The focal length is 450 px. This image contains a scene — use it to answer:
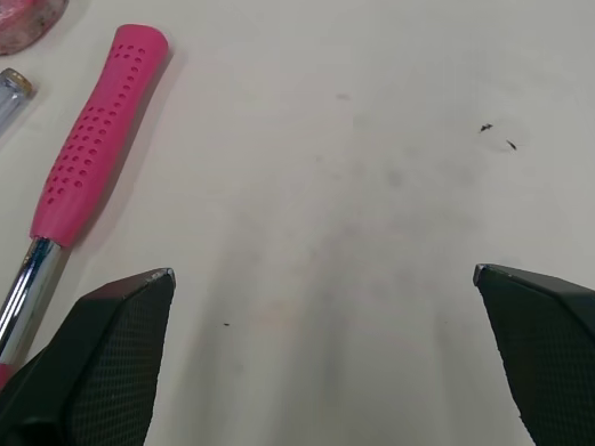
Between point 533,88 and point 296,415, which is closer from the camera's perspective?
point 296,415

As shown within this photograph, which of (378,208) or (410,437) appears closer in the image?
(410,437)

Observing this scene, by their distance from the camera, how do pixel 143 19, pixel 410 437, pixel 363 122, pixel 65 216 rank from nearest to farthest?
pixel 410 437 → pixel 65 216 → pixel 363 122 → pixel 143 19

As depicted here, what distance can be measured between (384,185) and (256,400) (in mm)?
87

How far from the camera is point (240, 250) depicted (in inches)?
6.28

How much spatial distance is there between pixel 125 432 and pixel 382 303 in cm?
9.5

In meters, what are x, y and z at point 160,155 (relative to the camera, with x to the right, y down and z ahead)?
(-0.056, -0.027, 0.181)

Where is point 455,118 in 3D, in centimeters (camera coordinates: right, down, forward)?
(6.1, -4.1, 17.7)

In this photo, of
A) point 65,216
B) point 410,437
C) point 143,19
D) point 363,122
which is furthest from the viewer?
point 143,19

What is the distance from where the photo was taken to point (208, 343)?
145mm

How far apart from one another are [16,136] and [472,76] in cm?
19.5

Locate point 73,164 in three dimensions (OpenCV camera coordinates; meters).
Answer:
(-0.082, -0.021, 0.162)

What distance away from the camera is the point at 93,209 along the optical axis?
0.163m

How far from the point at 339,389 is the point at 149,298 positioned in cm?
7.5

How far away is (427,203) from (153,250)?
10.1cm

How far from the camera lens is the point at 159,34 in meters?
0.191

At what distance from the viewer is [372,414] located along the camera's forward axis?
0.131 meters

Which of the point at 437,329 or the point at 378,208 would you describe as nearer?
the point at 437,329

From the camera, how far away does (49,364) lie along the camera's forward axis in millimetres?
59

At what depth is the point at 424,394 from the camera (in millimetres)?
132

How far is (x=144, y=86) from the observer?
0.184 m

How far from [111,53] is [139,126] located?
0.033 meters

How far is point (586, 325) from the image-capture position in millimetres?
68
